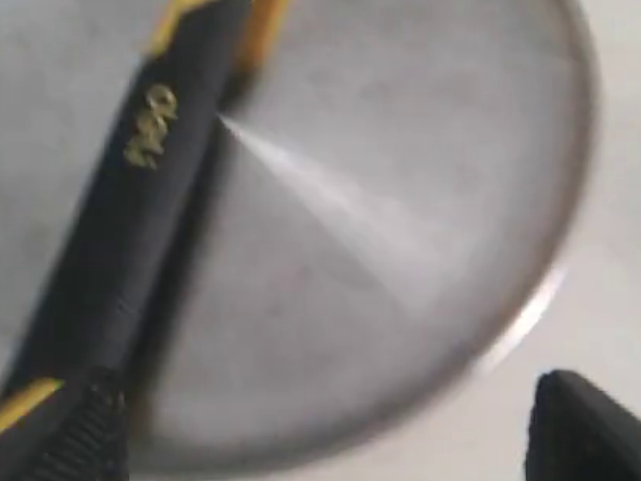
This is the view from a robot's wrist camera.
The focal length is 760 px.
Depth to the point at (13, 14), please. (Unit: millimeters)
290 mm or so.
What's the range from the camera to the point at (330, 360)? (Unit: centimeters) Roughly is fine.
Roughly 25 cm from the viewpoint.
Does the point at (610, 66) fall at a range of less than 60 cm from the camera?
yes
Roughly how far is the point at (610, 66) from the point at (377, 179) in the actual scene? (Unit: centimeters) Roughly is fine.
It comes to 9 cm.
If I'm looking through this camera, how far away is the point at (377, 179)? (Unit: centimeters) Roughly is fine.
I'd estimate 26 cm.
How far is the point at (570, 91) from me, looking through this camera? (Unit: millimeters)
Somewhere near 268 mm.
